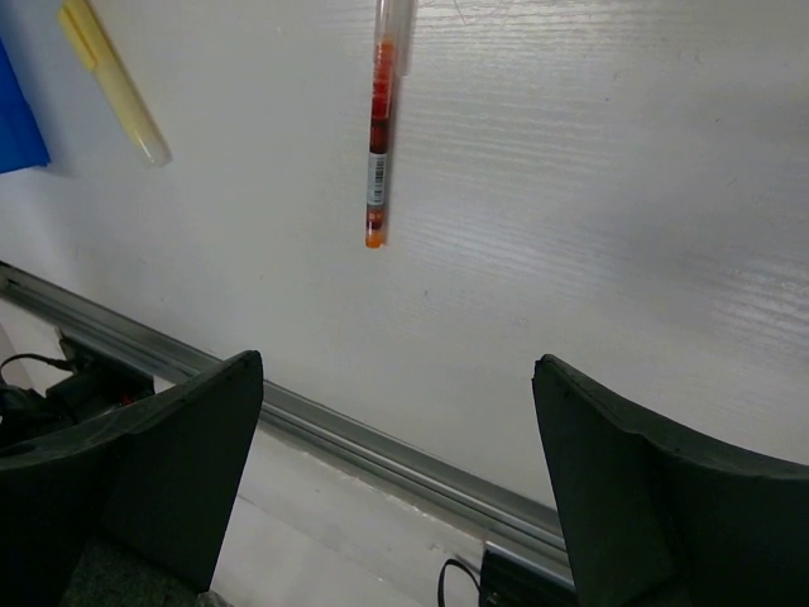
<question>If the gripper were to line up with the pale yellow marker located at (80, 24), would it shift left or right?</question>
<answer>left</answer>
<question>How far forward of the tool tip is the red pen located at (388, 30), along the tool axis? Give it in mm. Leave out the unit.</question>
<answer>169</answer>
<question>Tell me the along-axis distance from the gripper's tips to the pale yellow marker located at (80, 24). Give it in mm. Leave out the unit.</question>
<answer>278</answer>
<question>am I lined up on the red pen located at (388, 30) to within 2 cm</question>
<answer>No</answer>
